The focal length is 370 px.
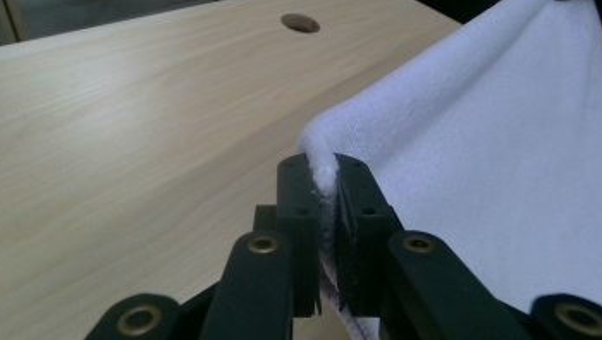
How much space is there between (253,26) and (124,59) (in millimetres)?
156

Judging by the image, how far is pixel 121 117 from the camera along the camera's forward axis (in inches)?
11.09

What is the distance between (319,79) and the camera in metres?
0.380

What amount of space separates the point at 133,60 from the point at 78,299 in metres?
0.223

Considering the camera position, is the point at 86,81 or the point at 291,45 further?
the point at 291,45

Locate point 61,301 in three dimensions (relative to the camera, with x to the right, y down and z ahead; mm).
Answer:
(-124, 68, 188)

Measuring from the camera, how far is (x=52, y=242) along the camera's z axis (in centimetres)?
20.6

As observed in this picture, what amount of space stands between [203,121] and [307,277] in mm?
243

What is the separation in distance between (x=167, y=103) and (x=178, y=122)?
0.025 m

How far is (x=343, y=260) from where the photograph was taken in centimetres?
8.7

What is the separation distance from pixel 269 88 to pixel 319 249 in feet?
0.944

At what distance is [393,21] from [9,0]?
125.2cm

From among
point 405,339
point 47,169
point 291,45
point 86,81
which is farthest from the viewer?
point 291,45

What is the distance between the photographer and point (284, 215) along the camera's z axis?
0.079 meters

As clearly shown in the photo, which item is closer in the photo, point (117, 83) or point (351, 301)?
point (351, 301)

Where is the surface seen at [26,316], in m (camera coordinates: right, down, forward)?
(-0.136, 0.073, 0.179)

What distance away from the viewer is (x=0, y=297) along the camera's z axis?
182 millimetres

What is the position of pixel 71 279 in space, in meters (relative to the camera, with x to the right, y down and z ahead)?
(-0.124, 0.059, 0.196)

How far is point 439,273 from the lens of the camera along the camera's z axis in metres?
0.063

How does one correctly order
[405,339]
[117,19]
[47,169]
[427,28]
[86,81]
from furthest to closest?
[117,19] > [427,28] > [86,81] > [47,169] > [405,339]

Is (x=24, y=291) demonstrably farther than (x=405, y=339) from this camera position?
Yes

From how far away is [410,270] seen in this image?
0.212ft

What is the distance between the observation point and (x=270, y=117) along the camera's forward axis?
0.323 meters
